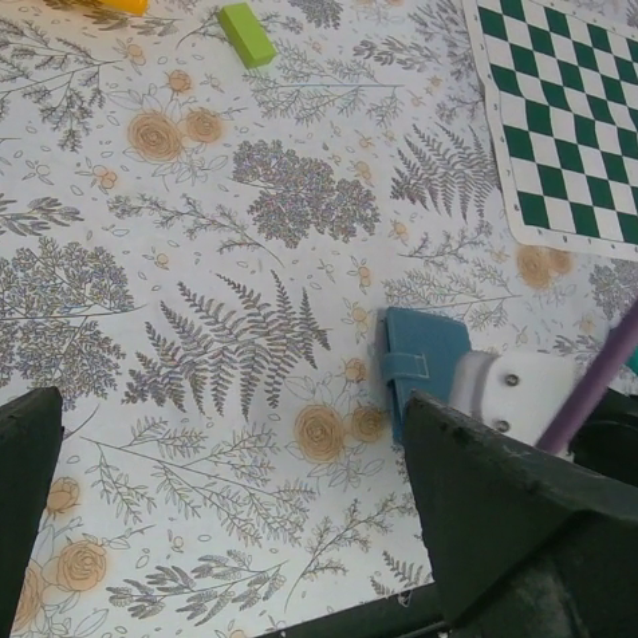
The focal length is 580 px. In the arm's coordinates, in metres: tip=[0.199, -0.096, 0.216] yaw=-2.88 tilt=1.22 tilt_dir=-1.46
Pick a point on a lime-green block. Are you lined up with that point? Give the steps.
Lime-green block: pixel (247, 34)
Going straight down, the gripper lands at: (89, 462)
Error right in the image ≈ 0.093 m
Error up in the image ≈ 0.333 m
Image right, in the arm's axes = (cos(yaw), sin(yaw)) = (cos(-2.88), sin(-2.88)) = (-0.966, -0.259)
Image up, in the arm's axes = (-sin(yaw), cos(yaw)) = (0.259, -0.966)
Move = error right * image right + error up * image up = 0.093 * (-0.966, -0.259) + 0.333 * (0.259, -0.966) = (-0.004, -0.346) m
Target = tip + move = (0.199, -0.096) + (-0.004, -0.346) = (0.195, -0.442) m
Length of the move = sqrt((-0.004)^2 + (-0.346)^2) = 0.346 m
Lined up (within 0.02 m)? 0.346 >= 0.02, so no
